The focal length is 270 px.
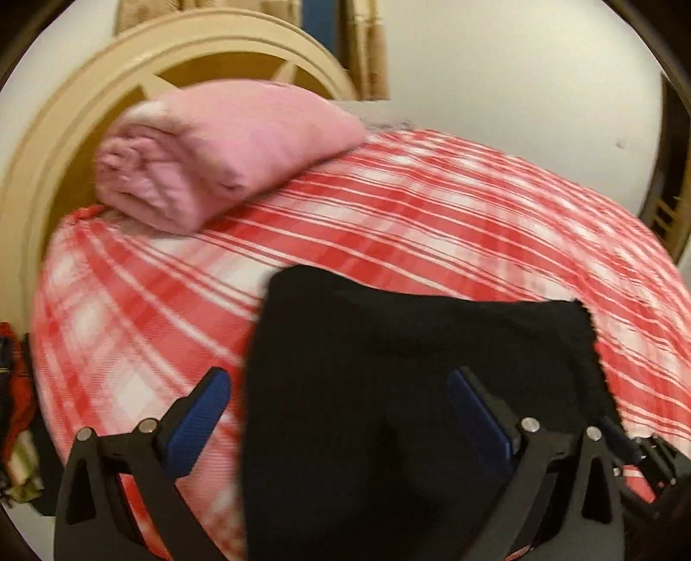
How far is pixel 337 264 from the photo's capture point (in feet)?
0.90

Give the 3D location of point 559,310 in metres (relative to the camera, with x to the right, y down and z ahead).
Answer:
(0.201, 0.014, 0.178)

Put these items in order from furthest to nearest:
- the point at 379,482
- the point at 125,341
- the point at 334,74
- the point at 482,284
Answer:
the point at 334,74, the point at 482,284, the point at 125,341, the point at 379,482

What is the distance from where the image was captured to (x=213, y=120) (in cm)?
26.0

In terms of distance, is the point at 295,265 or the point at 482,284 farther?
the point at 482,284

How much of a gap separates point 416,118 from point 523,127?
29.73 inches

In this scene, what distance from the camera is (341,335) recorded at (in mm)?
172

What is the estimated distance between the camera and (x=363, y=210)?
14.48 inches

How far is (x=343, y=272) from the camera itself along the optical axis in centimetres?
26.5

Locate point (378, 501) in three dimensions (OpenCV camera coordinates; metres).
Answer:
(0.021, 0.107, 0.105)

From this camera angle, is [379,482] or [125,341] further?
[125,341]

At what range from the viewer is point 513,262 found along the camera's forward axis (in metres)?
0.29

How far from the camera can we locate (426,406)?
14.3 centimetres

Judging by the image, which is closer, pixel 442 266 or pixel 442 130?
pixel 442 266

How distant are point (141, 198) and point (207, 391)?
1.205 feet

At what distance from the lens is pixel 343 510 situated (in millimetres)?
101

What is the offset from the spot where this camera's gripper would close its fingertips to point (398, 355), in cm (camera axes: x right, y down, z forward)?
(3.9, 0.5, 3.5)

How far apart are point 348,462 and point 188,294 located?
8.64 inches

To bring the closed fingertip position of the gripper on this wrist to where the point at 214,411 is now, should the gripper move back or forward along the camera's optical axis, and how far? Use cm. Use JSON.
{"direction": "back", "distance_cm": 3.9}

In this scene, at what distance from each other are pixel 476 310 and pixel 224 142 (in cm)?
32.7

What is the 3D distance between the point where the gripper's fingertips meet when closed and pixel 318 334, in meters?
0.04

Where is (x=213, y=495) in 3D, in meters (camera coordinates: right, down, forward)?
(-0.081, 0.132, 0.121)

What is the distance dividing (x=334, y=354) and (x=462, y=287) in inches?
6.53

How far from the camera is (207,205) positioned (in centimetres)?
30.9

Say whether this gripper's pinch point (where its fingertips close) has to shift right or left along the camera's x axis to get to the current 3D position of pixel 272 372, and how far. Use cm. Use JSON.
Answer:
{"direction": "left", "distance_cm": 4.0}

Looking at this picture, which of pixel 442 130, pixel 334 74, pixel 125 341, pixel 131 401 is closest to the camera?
pixel 131 401

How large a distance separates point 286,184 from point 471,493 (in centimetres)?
49.1
